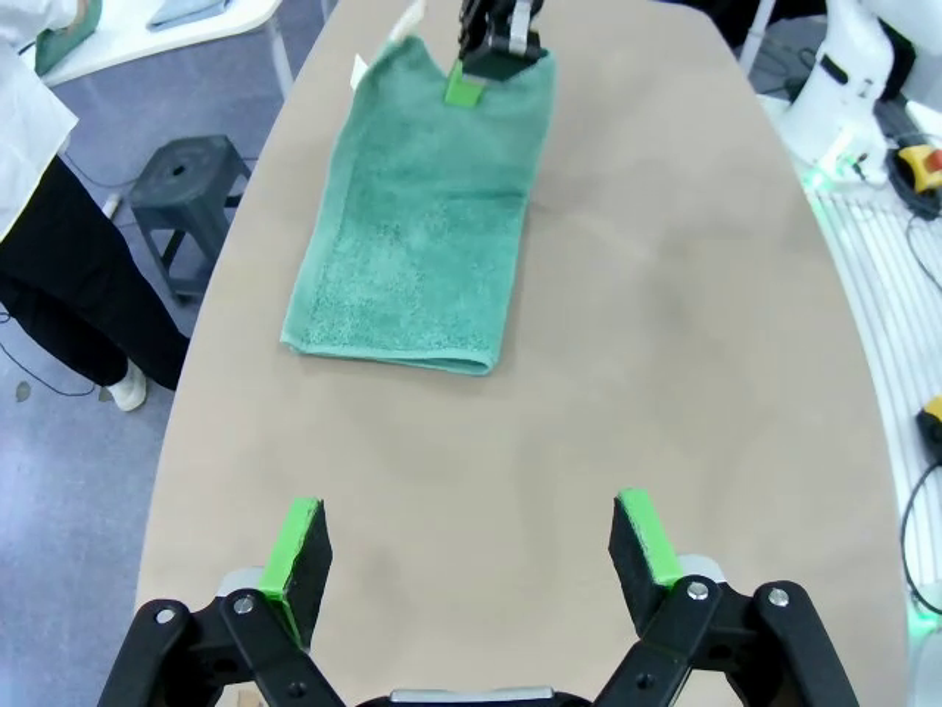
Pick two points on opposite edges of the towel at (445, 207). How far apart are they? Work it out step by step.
Actual size ~ 17.7 cm
Edges: (328, 182), (522, 224)
Size in pixels = sqrt((522 - 328)**2 + (224 - 182)**2) = 198 px
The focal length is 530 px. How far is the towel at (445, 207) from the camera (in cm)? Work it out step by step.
Distance from the camera = focal length * actual size / size in pixels = 530 * 17.7 / 198 = 47.4 cm
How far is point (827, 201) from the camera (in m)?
0.68
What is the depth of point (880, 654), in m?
0.28
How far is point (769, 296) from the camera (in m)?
0.43
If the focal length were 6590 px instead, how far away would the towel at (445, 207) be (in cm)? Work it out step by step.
Distance from the camera = focal length * actual size / size in pixels = 6590 * 17.7 / 198 = 589.1 cm
